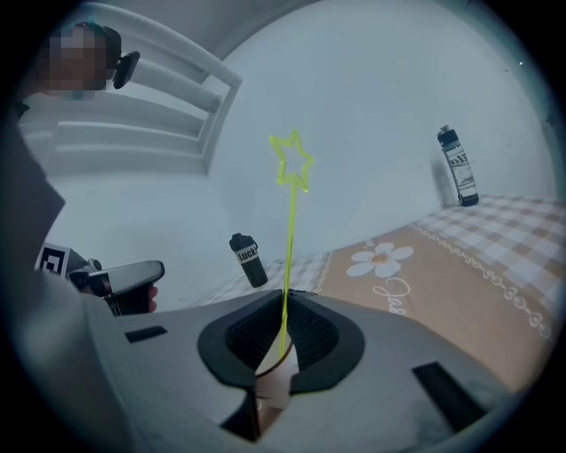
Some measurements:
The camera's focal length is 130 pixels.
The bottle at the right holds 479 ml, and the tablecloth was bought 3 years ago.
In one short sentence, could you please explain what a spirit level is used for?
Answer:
A spirit level is used to check whether a surface is perfectly horizontal or vertical.
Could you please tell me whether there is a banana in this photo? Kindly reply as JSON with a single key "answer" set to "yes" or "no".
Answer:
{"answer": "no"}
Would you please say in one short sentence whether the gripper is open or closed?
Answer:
The gripper looks closed.
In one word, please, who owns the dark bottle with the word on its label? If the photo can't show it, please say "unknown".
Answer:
Unknown
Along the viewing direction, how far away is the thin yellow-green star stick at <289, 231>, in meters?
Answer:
0.62 metres
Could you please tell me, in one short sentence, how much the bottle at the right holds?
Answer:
The bottle at the right holds 479 ml.
